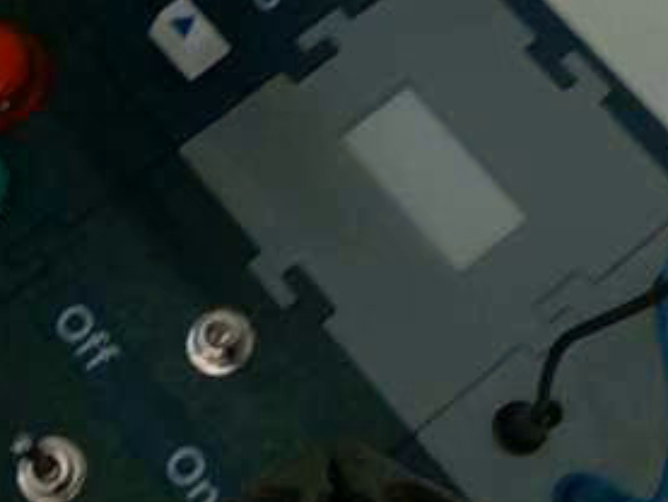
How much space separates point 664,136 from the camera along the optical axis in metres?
0.289

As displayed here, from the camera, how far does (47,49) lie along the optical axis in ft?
0.937

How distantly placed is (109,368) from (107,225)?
0.127 feet

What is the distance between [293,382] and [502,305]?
5.9 cm

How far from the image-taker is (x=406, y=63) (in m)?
0.290

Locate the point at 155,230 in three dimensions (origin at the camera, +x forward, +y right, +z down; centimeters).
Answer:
(27.3, -4.8, -0.5)

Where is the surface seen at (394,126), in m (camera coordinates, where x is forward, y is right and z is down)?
(0.285, 0.016, -0.034)

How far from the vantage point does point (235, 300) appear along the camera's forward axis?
26.9 centimetres

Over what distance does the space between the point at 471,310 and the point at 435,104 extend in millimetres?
59

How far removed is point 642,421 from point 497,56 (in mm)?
107

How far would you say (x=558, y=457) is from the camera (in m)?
0.261

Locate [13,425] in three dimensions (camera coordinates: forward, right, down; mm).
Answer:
(256, -82, 45)

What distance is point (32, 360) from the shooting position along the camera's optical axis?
26.1cm

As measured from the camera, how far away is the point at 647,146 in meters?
0.288

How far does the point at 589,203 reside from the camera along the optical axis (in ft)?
0.923

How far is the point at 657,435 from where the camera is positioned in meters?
0.264
